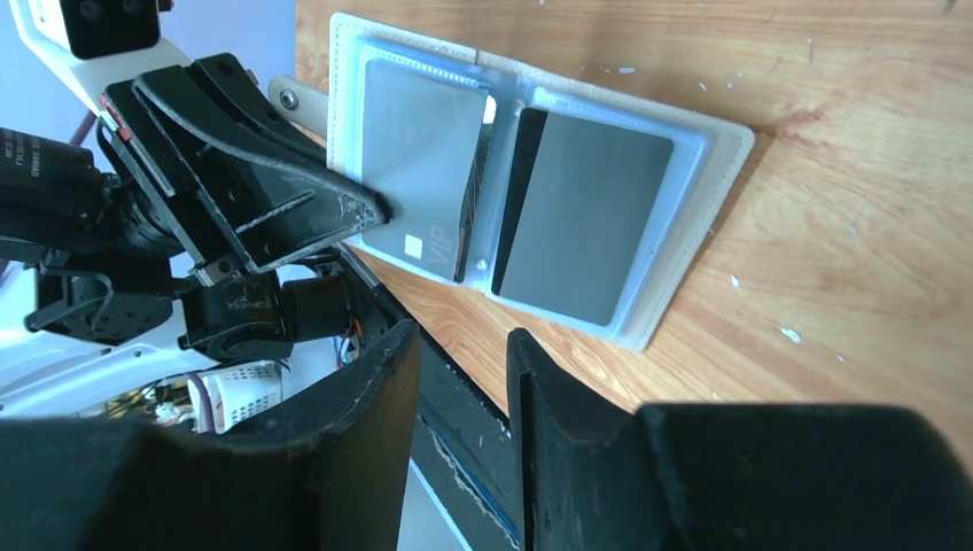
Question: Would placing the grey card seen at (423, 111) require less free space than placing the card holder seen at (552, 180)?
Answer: yes

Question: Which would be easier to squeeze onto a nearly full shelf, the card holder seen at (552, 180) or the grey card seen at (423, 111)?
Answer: the grey card

